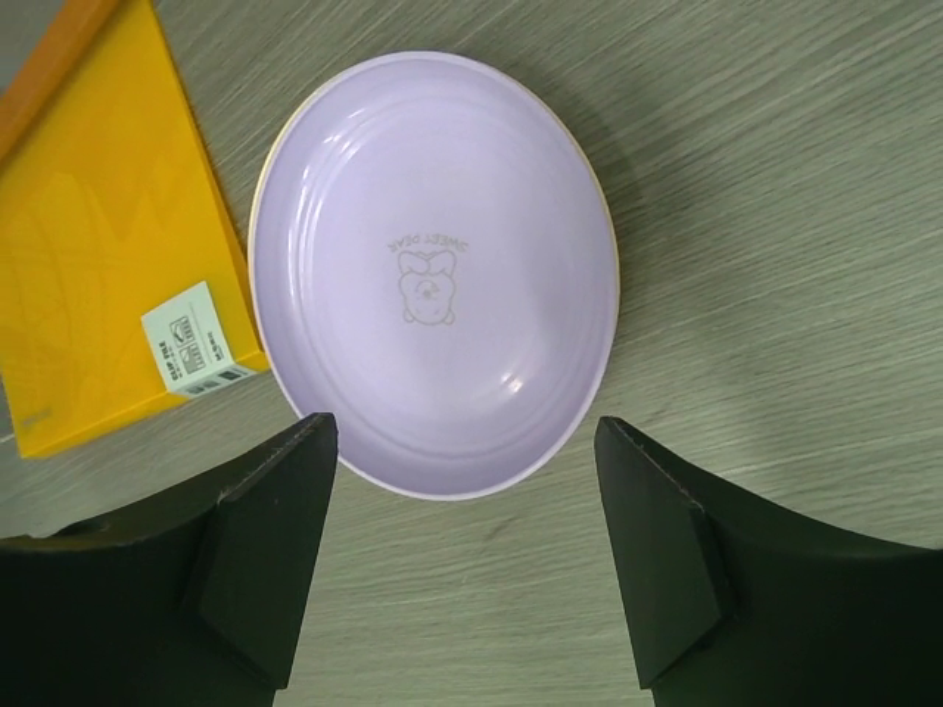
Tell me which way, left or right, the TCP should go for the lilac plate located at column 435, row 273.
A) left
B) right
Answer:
A
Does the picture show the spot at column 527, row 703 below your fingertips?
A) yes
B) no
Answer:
A
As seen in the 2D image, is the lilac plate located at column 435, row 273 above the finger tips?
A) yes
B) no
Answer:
A
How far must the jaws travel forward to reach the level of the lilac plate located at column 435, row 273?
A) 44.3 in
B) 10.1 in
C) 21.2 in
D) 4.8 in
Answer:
D
